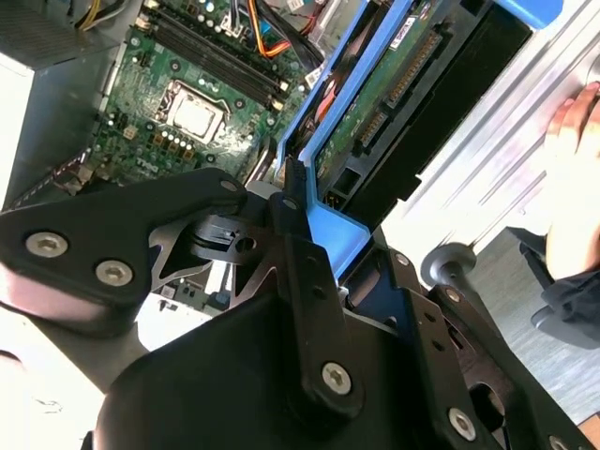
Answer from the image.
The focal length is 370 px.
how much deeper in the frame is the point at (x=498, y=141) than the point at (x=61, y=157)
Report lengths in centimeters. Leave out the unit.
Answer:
6.9
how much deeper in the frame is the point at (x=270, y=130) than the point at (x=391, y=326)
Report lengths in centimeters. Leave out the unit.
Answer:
32.1
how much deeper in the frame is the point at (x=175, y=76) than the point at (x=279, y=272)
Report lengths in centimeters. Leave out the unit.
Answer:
29.9
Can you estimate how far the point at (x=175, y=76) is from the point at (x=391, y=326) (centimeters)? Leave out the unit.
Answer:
37.4
